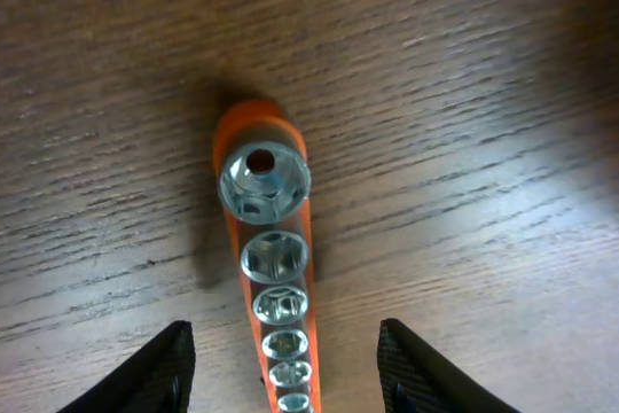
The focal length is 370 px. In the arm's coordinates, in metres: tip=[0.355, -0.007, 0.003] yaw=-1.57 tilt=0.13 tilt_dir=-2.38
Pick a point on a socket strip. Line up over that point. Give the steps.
Socket strip: pixel (253, 121)
Going straight down, the gripper lands at: (285, 338)
Offset right in the picture ~ -0.006 m
Offset up in the picture ~ 0.056 m
Picture right, in the arm's axes = (cos(yaw), sin(yaw)) = (cos(-1.57), sin(-1.57)) = (0.001, -1.000)
Picture up, in the arm's axes = (-sin(yaw), cos(yaw)) = (1.000, 0.001)
Move = offset right * picture right + offset up * picture up = -0.006 * (0.001, -1.000) + 0.056 * (1.000, 0.001) = (0.056, 0.006) m
New position = tip + move = (0.355, -0.007) + (0.056, 0.006) = (0.411, -0.001) m
Length of the move = sqrt(0.056**2 + 0.006**2) = 0.056 m
Lined up to begin with (within 0.02 m)? 0.056 >= 0.02, so no
